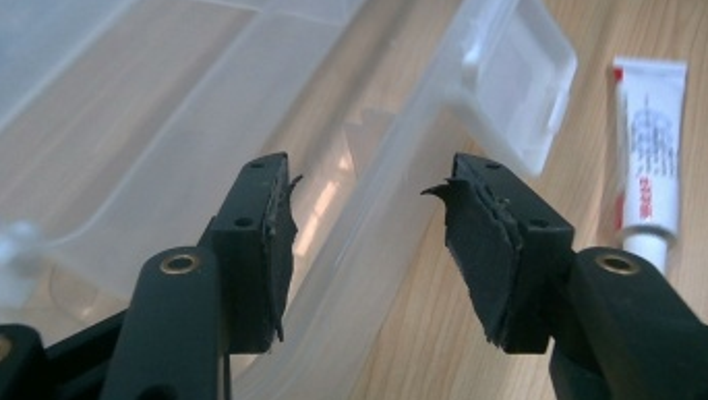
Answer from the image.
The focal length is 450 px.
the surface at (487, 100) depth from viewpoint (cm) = 15.3
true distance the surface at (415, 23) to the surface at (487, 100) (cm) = 16.5
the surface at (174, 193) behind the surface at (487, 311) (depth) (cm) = 15.9
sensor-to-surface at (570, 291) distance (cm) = 7.5
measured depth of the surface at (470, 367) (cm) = 18.1
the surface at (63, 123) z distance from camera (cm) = 28.9
